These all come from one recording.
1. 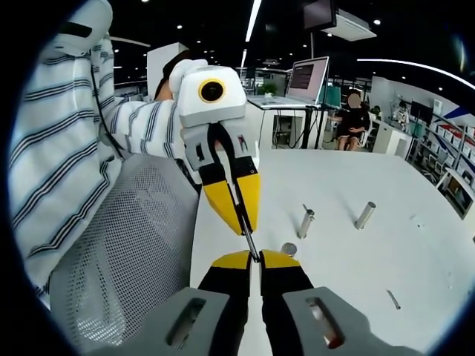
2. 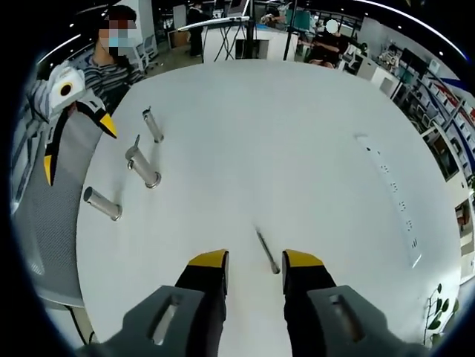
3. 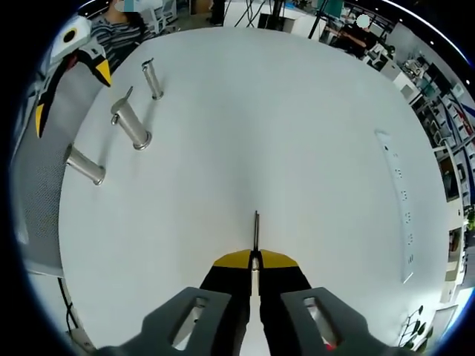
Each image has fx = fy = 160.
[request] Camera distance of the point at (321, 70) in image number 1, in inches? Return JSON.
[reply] {"estimate_in": 19.4}
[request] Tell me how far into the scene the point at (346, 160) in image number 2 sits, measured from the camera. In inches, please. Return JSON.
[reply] {"estimate_in": 8.8}
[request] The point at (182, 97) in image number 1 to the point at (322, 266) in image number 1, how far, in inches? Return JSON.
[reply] {"estimate_in": 11.9}
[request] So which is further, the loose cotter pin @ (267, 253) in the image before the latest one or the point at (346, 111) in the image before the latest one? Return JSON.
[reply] {"estimate": "point at (346, 111) in the image before the latest one"}
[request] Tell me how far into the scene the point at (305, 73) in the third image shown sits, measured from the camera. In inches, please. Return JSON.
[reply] {"estimate_in": 9.5}
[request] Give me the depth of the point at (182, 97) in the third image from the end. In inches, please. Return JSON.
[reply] {"estimate_in": 5.2}
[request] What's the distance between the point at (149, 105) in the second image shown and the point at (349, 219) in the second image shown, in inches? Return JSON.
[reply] {"estimate_in": 17.5}
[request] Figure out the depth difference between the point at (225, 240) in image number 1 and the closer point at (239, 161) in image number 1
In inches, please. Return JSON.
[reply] {"estimate_in": 4.6}
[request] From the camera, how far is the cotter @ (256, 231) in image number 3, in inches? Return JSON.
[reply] {"estimate_in": 5.5}
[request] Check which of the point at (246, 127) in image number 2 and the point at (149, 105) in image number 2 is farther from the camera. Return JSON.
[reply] {"estimate": "point at (149, 105) in image number 2"}
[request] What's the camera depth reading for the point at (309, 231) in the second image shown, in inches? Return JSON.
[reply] {"estimate_in": 6.5}
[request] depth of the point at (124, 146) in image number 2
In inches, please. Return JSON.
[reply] {"estimate_in": 8.6}
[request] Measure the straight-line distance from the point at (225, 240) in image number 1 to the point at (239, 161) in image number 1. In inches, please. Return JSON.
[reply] {"estimate_in": 6.7}
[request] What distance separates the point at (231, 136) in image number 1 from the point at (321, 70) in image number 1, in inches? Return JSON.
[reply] {"estimate_in": 25.0}
